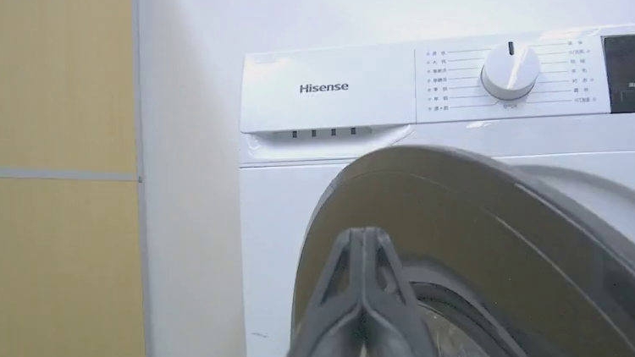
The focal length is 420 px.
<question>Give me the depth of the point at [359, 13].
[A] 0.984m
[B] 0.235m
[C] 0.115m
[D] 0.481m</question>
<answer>[A]</answer>
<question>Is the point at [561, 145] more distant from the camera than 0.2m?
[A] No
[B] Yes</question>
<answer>[B]</answer>
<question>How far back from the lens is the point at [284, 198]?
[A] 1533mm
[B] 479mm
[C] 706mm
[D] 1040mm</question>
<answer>[B]</answer>
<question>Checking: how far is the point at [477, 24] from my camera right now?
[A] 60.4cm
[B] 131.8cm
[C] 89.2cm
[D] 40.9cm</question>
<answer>[C]</answer>
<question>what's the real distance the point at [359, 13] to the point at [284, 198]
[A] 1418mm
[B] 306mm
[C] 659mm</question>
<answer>[C]</answer>
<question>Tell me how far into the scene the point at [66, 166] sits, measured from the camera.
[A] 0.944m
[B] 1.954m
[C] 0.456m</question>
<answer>[A]</answer>
